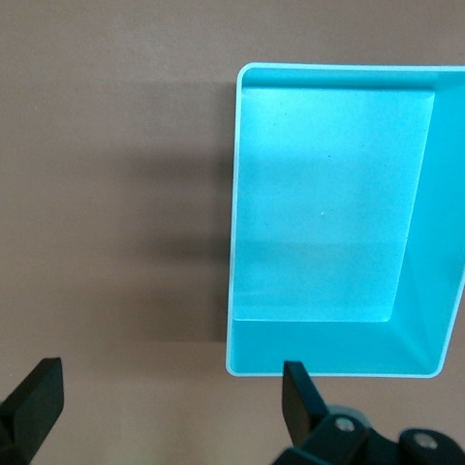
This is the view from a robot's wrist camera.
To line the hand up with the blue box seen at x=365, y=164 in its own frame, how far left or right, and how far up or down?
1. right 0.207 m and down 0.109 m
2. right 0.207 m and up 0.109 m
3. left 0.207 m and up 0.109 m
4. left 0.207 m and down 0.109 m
2
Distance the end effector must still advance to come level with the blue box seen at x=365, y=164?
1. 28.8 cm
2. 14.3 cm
1
